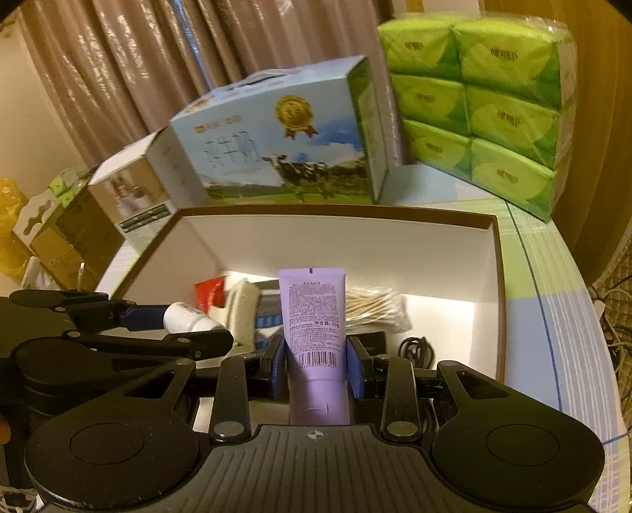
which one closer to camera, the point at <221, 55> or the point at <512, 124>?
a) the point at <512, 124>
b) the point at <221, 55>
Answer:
a)
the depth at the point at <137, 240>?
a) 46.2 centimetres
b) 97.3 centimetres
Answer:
a)
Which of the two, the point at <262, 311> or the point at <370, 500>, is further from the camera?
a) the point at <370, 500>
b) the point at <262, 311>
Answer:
b)
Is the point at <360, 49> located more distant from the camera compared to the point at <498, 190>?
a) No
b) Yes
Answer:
b)
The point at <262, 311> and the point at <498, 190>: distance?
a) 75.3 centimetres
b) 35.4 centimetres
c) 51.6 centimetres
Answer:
b)
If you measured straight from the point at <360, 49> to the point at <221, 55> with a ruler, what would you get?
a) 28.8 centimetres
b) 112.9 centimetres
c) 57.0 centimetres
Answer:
c)
